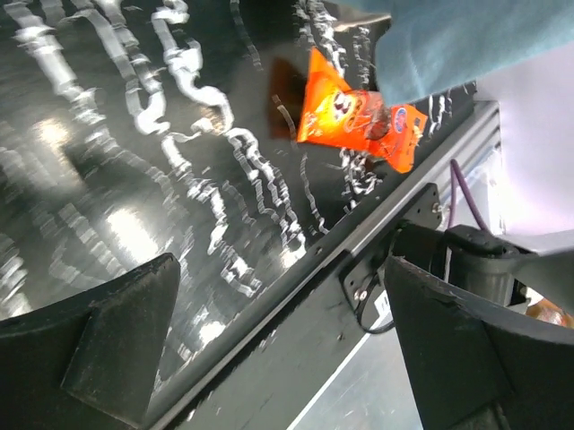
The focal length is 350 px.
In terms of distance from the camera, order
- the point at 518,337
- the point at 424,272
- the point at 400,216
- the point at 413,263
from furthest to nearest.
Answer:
the point at 400,216 → the point at 413,263 → the point at 424,272 → the point at 518,337

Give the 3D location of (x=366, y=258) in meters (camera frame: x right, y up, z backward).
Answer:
(0.090, -0.046, -0.402)

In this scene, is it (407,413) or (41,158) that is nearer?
(41,158)

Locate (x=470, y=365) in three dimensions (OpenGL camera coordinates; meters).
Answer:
(0.043, -0.035, -0.083)

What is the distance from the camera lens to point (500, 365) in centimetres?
7.1

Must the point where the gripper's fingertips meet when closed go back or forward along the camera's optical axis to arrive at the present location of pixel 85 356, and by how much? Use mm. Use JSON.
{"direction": "back", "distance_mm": 71}

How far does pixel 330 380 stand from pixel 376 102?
1.035ft

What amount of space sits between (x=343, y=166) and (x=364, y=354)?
0.25m

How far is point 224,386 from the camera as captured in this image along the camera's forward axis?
31.6 cm

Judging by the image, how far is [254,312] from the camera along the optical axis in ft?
1.08

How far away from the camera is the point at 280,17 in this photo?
280mm

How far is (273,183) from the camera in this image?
30.9 centimetres

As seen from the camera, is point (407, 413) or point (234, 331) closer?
point (234, 331)

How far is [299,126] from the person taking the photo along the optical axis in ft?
1.03

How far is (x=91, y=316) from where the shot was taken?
0.264 feet

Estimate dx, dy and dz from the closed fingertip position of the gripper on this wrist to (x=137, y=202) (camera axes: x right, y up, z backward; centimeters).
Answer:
(-10.1, 3.0, -9.0)

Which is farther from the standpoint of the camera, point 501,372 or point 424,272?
point 424,272

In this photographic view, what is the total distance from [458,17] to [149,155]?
199mm

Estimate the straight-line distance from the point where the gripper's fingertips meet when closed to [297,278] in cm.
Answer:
21.1

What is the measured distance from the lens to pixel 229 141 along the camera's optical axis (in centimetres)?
27.4

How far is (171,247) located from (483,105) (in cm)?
53.7

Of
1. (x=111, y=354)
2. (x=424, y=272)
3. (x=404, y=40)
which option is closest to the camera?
(x=111, y=354)

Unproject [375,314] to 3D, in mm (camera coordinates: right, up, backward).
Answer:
(110, -123, -442)

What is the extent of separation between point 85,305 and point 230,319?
0.23 m

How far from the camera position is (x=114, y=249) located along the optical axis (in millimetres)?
235

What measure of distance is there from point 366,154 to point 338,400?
0.994 ft

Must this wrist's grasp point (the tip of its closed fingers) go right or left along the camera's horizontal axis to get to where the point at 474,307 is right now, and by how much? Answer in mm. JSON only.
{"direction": "right", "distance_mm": 51}
